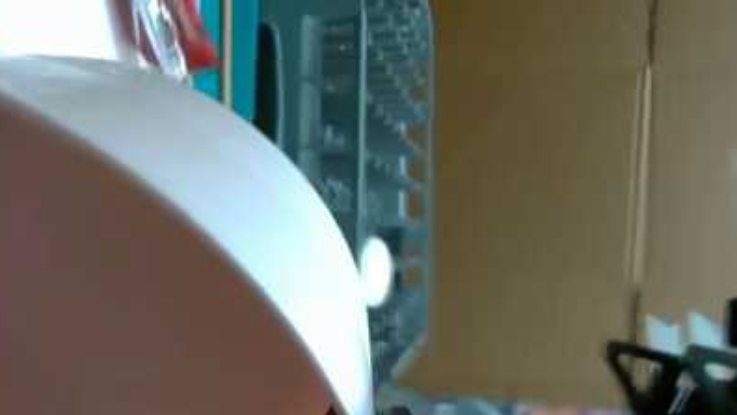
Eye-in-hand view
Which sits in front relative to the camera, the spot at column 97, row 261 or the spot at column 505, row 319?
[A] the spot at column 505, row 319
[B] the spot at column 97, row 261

[B] the spot at column 97, row 261

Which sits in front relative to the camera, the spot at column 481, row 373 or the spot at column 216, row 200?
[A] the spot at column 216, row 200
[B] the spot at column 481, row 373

[A] the spot at column 216, row 200

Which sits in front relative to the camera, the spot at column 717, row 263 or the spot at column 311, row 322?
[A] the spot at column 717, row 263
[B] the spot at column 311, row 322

[B] the spot at column 311, row 322

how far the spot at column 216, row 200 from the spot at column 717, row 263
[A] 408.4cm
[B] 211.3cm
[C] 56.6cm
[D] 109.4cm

[D] 109.4cm

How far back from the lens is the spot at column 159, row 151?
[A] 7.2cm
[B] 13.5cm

[A] 7.2cm

